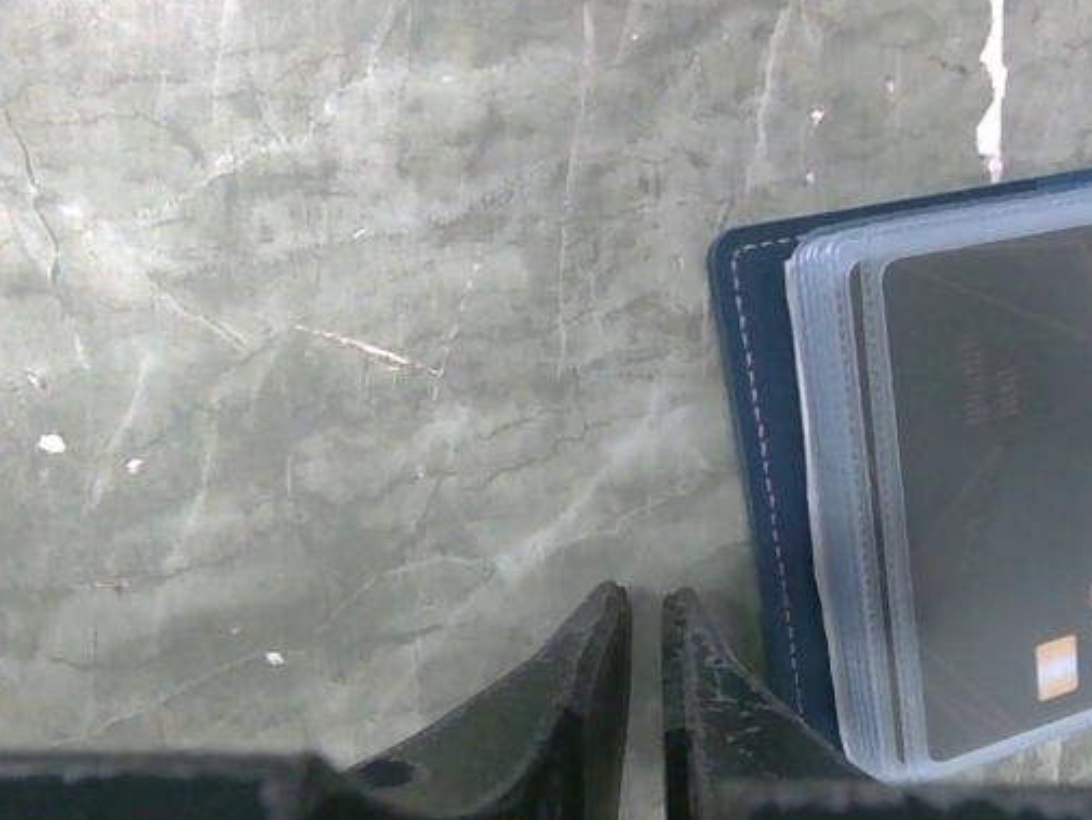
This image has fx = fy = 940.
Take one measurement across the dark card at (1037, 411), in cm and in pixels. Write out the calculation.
True size ≈ 8.4 cm
Endpoints: (1021, 239), (1066, 717)
Size in pixels = sqrt((1066 - 1021)^2 + (717 - 239)^2) = 480 px
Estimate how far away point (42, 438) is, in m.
0.133
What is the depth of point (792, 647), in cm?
15.9
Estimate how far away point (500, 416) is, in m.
0.147
